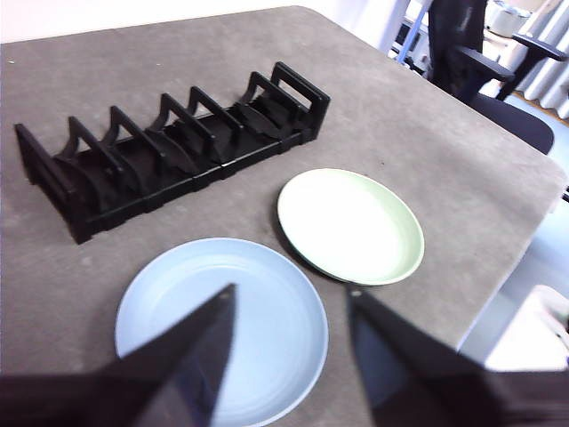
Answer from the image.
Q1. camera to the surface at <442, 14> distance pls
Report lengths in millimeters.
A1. 1480mm, roughly.

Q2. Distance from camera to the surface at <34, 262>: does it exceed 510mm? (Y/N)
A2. N

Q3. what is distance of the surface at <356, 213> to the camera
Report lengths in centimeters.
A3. Its depth is about 57.5cm.

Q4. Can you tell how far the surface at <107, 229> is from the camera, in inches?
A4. The depth is 17.7in.

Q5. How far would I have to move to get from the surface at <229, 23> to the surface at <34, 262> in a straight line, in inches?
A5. About 27.2in, straight-line.

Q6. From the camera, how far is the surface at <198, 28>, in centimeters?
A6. Close to 84.6cm.

